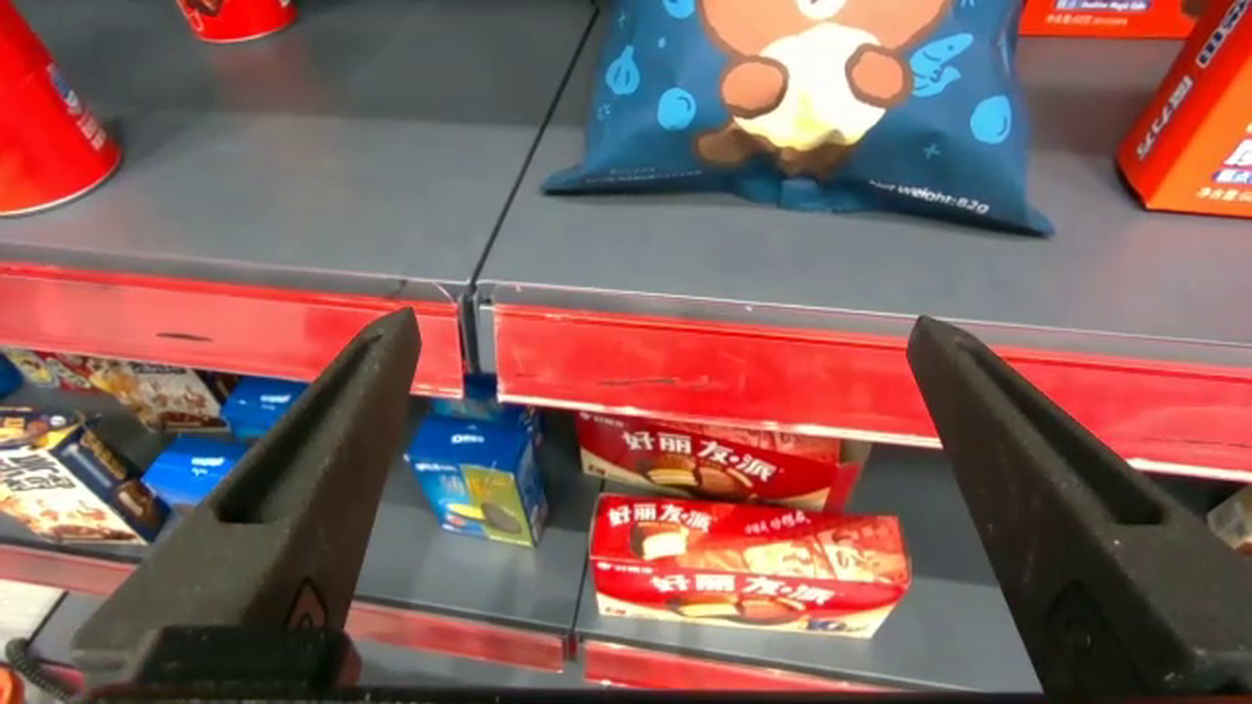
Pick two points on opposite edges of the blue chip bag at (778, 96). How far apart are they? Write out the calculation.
Actual size ≈ 17.4 cm
Edges: (598, 81), (1025, 117)
Size in pixels = √((1025 - 598)² + (117 - 81)²) = 429 px
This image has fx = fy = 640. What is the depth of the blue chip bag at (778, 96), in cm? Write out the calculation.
Distance = focal length · actual size / size in pixels = 640 · 17.4 / 429 = 26.0 cm
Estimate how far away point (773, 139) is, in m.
0.257
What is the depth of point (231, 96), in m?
0.366
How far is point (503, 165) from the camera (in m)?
0.309
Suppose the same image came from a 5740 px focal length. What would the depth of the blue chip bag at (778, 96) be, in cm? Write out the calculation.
Distance = focal length · actual size / size in pixels = 5740 · 17.4 / 429 = 232.8 cm
